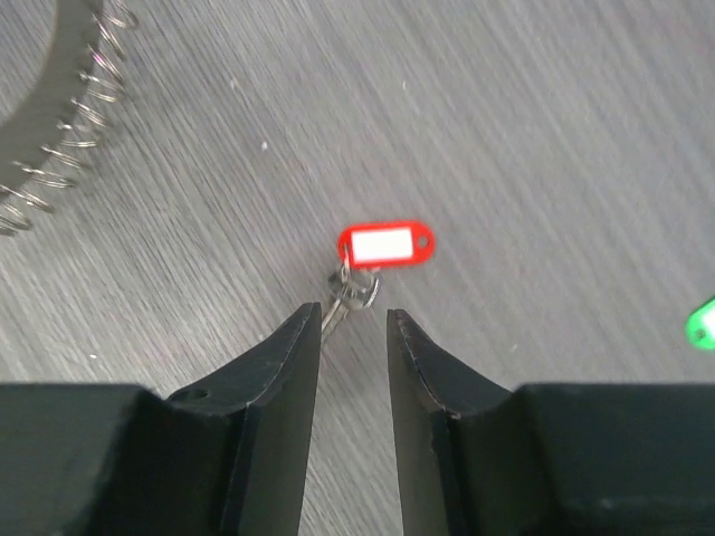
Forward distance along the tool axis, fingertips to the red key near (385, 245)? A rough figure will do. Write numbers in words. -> sixty-three millimetres
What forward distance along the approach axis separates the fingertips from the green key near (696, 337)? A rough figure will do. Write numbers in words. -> thirty-nine millimetres
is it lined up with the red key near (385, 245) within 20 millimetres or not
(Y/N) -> N
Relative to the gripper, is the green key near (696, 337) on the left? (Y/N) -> N
